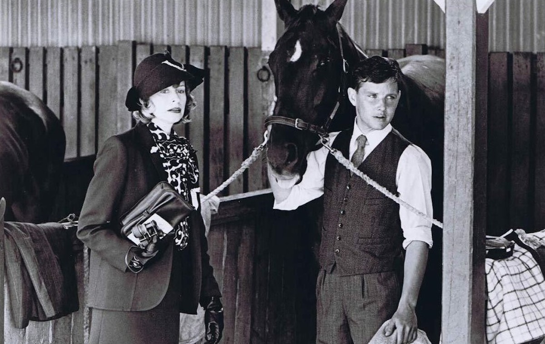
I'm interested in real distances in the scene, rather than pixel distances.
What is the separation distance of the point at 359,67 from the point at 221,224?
129 cm

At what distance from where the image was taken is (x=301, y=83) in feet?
11.2

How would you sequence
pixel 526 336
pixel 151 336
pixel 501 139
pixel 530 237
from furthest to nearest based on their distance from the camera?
pixel 501 139
pixel 530 237
pixel 526 336
pixel 151 336

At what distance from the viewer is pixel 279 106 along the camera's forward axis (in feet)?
11.2

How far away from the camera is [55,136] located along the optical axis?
20.0 feet

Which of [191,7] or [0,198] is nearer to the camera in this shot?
[0,198]

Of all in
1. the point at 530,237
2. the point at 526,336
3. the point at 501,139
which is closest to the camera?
the point at 526,336

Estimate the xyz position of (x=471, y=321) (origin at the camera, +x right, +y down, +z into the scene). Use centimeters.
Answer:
(81, 61, 309)

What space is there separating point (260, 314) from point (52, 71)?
4.34 m

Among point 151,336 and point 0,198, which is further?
point 0,198

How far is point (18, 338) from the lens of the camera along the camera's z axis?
3330mm

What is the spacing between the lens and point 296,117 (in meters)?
3.37

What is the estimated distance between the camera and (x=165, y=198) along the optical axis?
2861 millimetres

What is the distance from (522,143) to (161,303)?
4534mm

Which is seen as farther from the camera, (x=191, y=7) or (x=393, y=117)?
(x=191, y=7)

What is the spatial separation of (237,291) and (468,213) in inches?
64.6

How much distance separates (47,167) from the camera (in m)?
5.96

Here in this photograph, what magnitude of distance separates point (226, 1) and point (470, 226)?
4.79 meters

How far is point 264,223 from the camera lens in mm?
4500

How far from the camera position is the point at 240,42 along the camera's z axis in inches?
289

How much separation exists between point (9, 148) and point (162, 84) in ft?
9.06

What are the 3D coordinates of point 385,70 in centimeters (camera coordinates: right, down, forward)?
(49, -44, 330)

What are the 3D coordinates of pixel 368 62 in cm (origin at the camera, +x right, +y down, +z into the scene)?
(42, -48, 333)
